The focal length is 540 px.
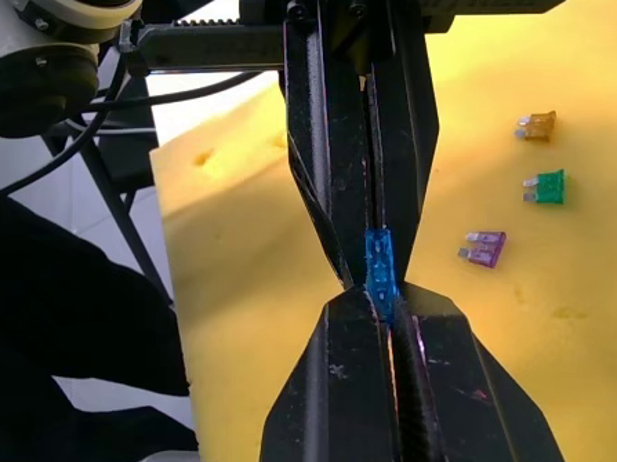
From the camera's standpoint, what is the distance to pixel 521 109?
11.14 inches

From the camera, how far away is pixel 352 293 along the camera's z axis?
0.269 feet

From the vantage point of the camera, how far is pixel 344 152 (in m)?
0.115

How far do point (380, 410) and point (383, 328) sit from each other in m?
0.015

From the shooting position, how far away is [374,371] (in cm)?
6.5

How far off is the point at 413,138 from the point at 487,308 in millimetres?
130

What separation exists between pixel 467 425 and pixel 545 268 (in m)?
0.186

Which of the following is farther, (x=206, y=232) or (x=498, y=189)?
(x=206, y=232)

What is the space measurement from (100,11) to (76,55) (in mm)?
26

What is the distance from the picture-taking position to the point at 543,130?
266 mm

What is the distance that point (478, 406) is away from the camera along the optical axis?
0.061 metres

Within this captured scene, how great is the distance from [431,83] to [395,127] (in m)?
0.018

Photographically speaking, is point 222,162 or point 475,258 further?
point 222,162

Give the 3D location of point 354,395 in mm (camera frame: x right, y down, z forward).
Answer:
(5, 19, 62)

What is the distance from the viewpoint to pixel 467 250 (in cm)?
24.4

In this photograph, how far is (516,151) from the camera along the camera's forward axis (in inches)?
10.58

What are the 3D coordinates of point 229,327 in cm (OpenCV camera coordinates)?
(-4.3, 5.3, 29.7)

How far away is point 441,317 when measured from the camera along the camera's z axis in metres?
0.074

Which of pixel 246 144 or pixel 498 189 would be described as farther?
pixel 246 144

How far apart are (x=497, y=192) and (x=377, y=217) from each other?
0.556 ft

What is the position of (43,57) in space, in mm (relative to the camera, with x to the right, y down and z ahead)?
(-111, -73, 234)
